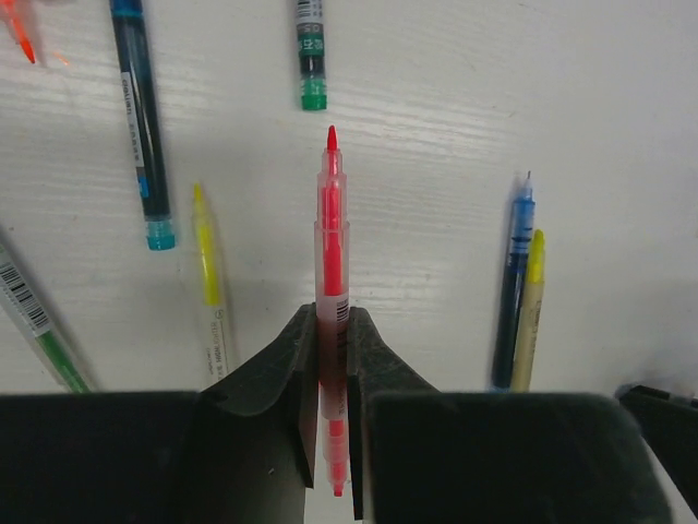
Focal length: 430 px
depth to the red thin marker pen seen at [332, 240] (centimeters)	12.4
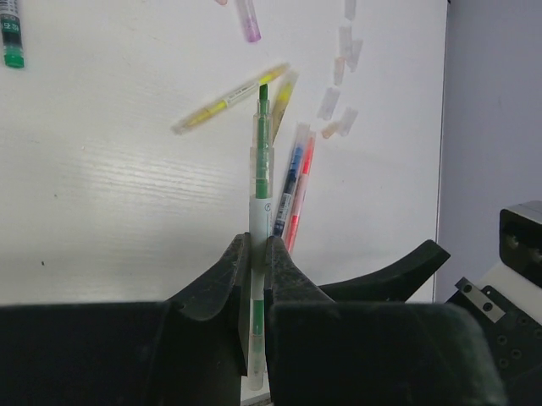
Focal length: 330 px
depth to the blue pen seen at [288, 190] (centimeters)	35.1
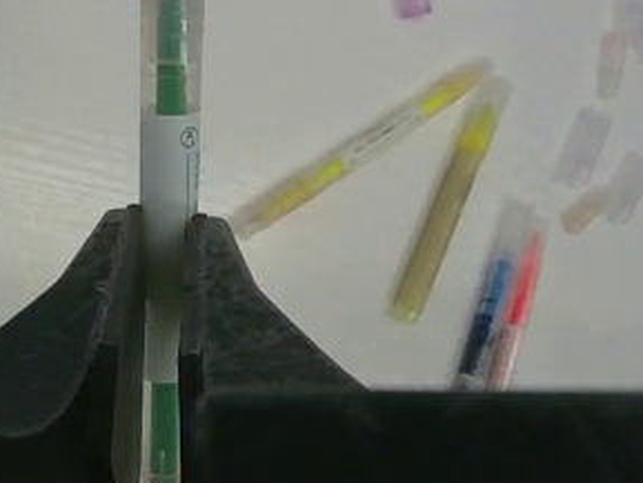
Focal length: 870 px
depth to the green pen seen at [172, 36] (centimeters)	13.0
